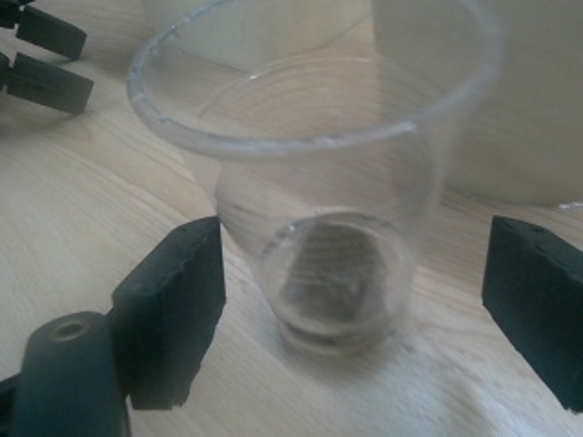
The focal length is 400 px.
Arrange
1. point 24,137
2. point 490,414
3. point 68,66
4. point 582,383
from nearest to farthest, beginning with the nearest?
1. point 582,383
2. point 490,414
3. point 24,137
4. point 68,66

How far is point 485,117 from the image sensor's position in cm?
13.9

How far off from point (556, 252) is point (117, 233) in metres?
0.168

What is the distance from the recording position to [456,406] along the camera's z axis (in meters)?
0.111

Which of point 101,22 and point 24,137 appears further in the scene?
point 101,22

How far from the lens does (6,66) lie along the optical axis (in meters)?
0.230

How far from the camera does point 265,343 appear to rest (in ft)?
0.443

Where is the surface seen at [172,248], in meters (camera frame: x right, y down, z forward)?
(-0.024, 0.006, 0.081)

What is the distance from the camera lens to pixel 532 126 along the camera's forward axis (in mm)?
133

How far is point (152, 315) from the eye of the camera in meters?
0.066

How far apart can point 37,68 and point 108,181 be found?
0.090 metres

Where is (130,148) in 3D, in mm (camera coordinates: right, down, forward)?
(-88, -39, 224)

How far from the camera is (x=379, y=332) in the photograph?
0.421ft

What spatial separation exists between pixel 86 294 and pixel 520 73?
177mm

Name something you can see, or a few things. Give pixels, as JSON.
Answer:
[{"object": "upright clear cup", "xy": [317, 199]}]

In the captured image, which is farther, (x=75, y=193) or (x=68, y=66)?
(x=68, y=66)

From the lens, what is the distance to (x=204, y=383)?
129 mm

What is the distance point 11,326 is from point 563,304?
18.1 cm
